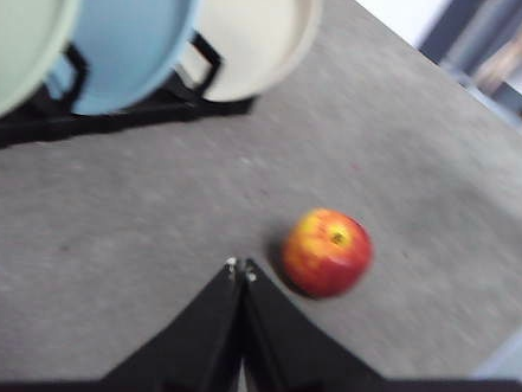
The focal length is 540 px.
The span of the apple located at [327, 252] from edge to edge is 7.0 centimetres.
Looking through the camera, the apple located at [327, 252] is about 44.5 centimetres away.
